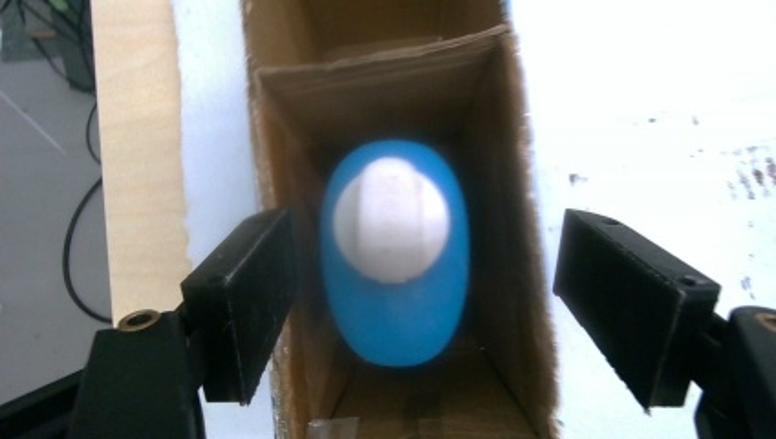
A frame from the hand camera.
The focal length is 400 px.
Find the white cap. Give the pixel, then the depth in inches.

x=390, y=216, 4.3 in

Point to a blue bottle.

x=396, y=260

